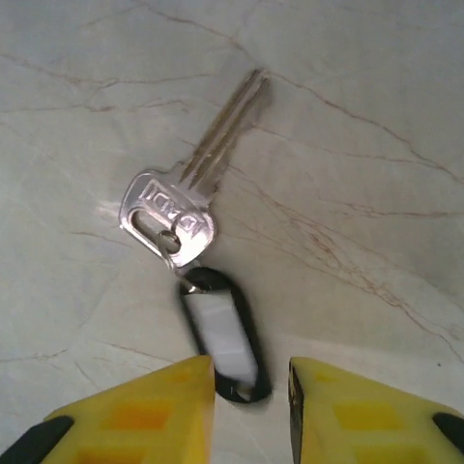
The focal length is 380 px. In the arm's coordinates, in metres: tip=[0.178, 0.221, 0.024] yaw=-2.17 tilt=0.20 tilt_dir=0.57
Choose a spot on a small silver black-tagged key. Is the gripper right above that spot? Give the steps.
Small silver black-tagged key: pixel (170, 208)
Where the gripper would land: (261, 338)
Offset right in the picture ≈ -0.023 m
Offset up in the picture ≈ 0.037 m
Picture right, in the arm's axes = (cos(yaw), sin(yaw)) = (cos(-2.17), sin(-2.17)) = (-0.564, -0.826)
Picture up, in the arm's axes = (-sin(yaw), cos(yaw)) = (0.826, -0.564)
Move = offset right × picture right + offset up × picture up = -0.023 × (-0.564, -0.826) + 0.037 × (0.826, -0.564) = (0.044, -0.002) m
Target = tip + move = (0.178, 0.221) + (0.044, -0.002) = (0.222, 0.219) m
Distance to move = √(0.044² + (-0.002)²) = 0.044 m
Lined up (within 0.02 m)? 0.044 ≥ 0.02, so no
